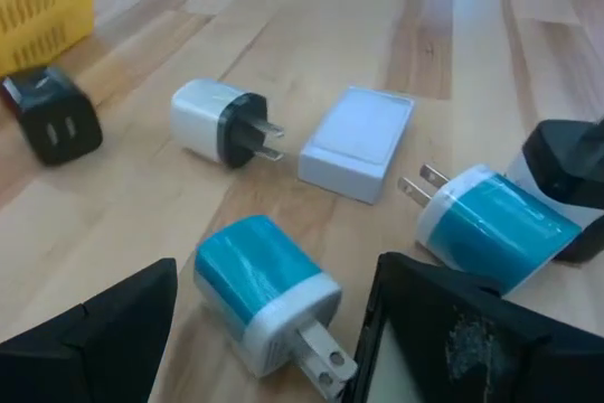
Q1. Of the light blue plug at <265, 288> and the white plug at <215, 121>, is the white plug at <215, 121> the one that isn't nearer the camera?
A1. yes

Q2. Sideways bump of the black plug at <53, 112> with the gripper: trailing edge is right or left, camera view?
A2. right

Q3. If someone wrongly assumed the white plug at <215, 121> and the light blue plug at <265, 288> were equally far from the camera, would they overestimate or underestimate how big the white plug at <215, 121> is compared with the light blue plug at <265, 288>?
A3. underestimate

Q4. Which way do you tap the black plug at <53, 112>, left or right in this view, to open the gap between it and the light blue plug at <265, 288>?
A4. left

